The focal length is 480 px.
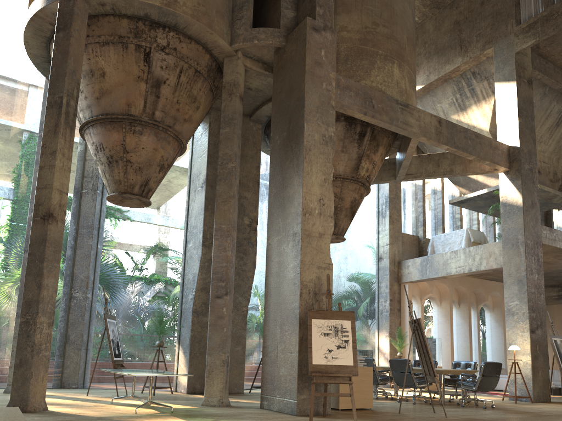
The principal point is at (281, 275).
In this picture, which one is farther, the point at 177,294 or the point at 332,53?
the point at 177,294

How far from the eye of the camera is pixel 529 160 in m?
12.2

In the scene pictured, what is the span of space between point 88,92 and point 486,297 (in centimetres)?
1457

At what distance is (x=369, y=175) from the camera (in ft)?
36.9

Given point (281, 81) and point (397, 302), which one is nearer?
point (281, 81)

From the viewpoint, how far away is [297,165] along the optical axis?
777 centimetres

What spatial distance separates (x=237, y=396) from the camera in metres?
10.0

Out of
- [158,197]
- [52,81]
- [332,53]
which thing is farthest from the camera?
[158,197]

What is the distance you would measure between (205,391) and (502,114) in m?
10.4

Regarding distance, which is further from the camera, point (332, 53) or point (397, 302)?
point (397, 302)

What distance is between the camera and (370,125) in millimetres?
10700

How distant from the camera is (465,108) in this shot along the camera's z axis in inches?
584

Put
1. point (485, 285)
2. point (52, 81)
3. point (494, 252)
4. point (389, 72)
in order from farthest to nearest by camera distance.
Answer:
point (485, 285) → point (494, 252) → point (389, 72) → point (52, 81)

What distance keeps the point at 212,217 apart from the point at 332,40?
4.32 m

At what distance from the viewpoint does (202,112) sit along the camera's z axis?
9560 mm

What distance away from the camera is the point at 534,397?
11.0 m

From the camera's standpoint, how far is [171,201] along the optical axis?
5271 cm

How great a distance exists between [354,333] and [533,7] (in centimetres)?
1103

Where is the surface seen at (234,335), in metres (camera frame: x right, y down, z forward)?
(-1.04, 1.34, 10.87)

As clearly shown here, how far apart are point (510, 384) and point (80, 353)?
9981 mm

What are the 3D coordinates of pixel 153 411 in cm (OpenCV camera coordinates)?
(-185, 198, 701)

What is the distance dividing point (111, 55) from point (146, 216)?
3940 cm

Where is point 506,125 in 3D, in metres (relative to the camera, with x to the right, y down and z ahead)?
(5.81, -3.88, 12.42)
